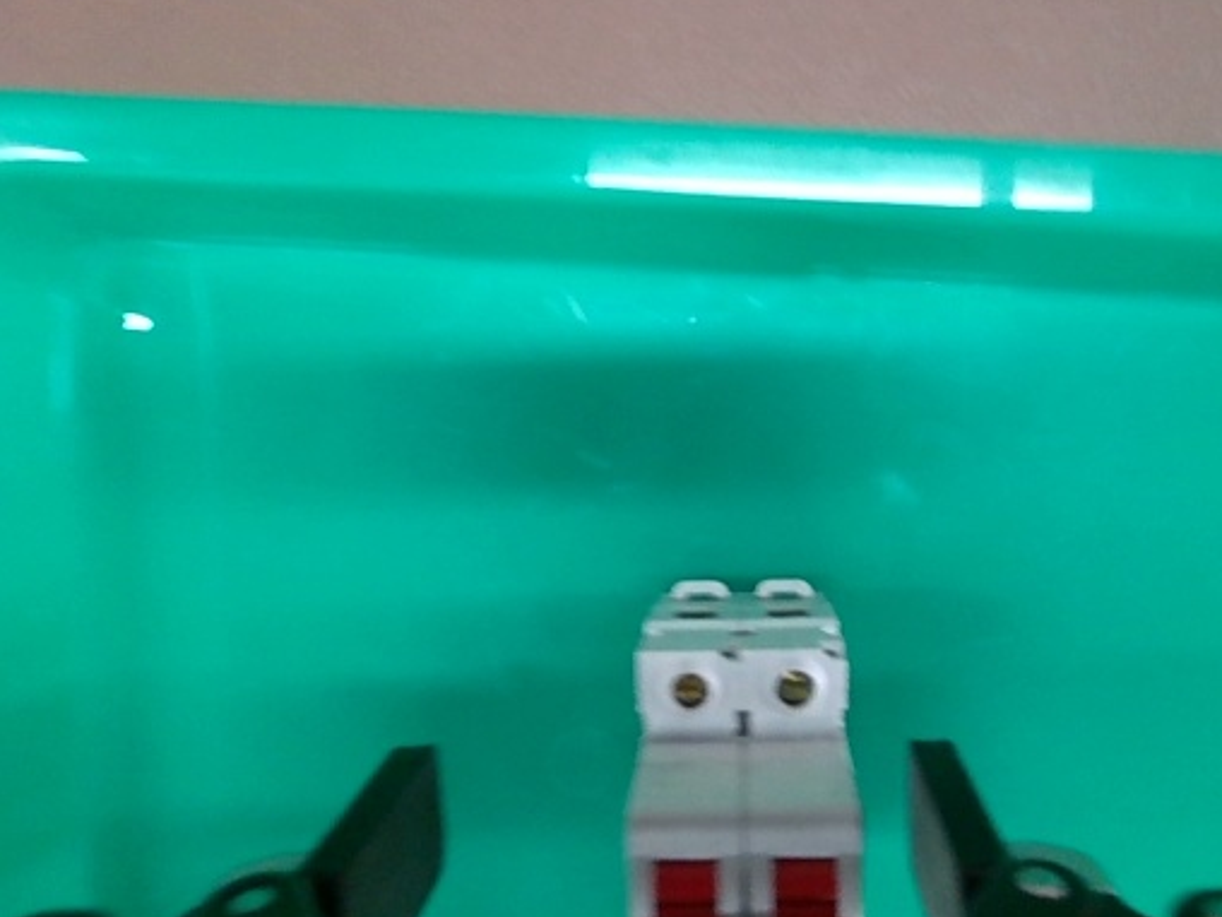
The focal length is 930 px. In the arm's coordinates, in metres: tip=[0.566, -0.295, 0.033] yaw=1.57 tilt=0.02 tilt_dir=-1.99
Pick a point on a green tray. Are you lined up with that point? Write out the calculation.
Green tray: at (357, 410)
Spot straight below the gripper: (673, 771)
Error right in the image ≈ -0.070 m
Error up in the image ≈ 0.061 m
Image right, in the arm's axes = (cos(yaw), sin(yaw)) = (cos(1.57), sin(1.57)) = (0.001, 1.000)
Image up, in the arm's axes = (-sin(yaw), cos(yaw)) = (-1.000, 0.001)
Move = error right × image right + error up × image up = -0.070 × (0.001, 1.000) + 0.061 × (-1.000, 0.001) = (-0.061, -0.070) m
Goal = tip + move = (0.566, -0.295) + (-0.061, -0.070) = (0.505, -0.365) m
Distance to move = √((-0.061)² + (-0.070)²) = 0.093 m
Lined up (within 0.02 m)? 0.093 ≥ 0.02, so no
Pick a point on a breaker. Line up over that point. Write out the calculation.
Breaker: at (742, 807)
Spot straight below the gripper: (673, 771)
Error right in the image ≈ 0.012 m
Error up in the image ≈ 0.004 m
Image right, in the arm's axes = (cos(yaw), sin(yaw)) = (cos(1.57), sin(1.57)) = (0.001, 1.000)
Image up, in the arm's axes = (-sin(yaw), cos(yaw)) = (-1.000, 0.001)
Move = error right × image right + error up × image up = 0.012 × (0.001, 1.000) + 0.004 × (-1.000, 0.001) = (-0.004, 0.012) m
Goal = tip + move = (0.566, -0.295) + (-0.004, 0.012) = (0.562, -0.283) m
Distance to move = √((-0.004)² + 0.012²) = 0.013 m
Lined up to begin with (within 0.02 m)? 0.013 < 0.02, so yes
